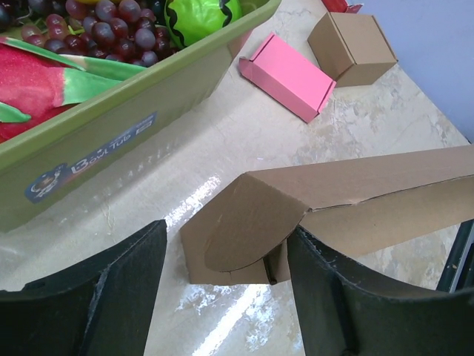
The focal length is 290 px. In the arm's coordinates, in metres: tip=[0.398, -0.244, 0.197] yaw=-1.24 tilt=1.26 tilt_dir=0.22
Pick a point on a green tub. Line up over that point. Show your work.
Green tub: at (52, 159)
Where the gripper would land: (225, 228)
Error right in the image ≈ -0.101 m
Error up in the image ≈ 0.048 m
Image right, in the arm's axes = (cos(yaw), sin(yaw)) = (cos(-1.24), sin(-1.24)) = (0.325, -0.946)
Image up, in the arm's axes = (-sin(yaw), cos(yaw)) = (0.946, 0.325)
Move = error right * image right + error up * image up = -0.101 * (0.325, -0.946) + 0.048 * (0.946, 0.325) = (0.013, 0.111) m
Target = tip + move = (0.398, -0.244) + (0.013, 0.111) = (0.411, -0.133) m
Length of the move = sqrt(0.013^2 + 0.111^2) = 0.112 m
Lined up before moving (within 0.02 m)? 0.112 >= 0.02, so no
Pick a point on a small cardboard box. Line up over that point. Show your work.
Small cardboard box: at (278, 70)
Where the gripper would land: (225, 228)
Error right in the image ≈ 0.120 m
Error up in the image ≈ 0.278 m
Image right, in the arm's axes = (cos(yaw), sin(yaw)) = (cos(-1.24), sin(-1.24)) = (0.325, -0.946)
Image up, in the arm's axes = (-sin(yaw), cos(yaw)) = (0.946, 0.325)
Move = error right * image right + error up * image up = 0.120 * (0.325, -0.946) + 0.278 * (0.946, 0.325) = (0.302, -0.023) m
Target = tip + move = (0.398, -0.244) + (0.302, -0.023) = (0.700, -0.267) m
Length of the move = sqrt(0.302^2 + (-0.023)^2) = 0.303 m
Lined up before moving (within 0.02 m)? 0.303 >= 0.02, so no
